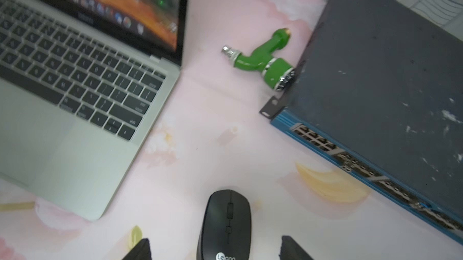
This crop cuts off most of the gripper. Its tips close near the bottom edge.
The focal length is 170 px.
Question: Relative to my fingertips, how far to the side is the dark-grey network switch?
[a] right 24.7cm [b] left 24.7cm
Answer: a

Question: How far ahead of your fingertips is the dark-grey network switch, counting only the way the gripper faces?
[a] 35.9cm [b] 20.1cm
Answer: b

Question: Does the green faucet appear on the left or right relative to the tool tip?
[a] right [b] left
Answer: a

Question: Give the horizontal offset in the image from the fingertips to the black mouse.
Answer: Right 0.9cm.

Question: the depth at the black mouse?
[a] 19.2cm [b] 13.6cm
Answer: a

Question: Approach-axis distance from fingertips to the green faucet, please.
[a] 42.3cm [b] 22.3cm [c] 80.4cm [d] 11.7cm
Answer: b

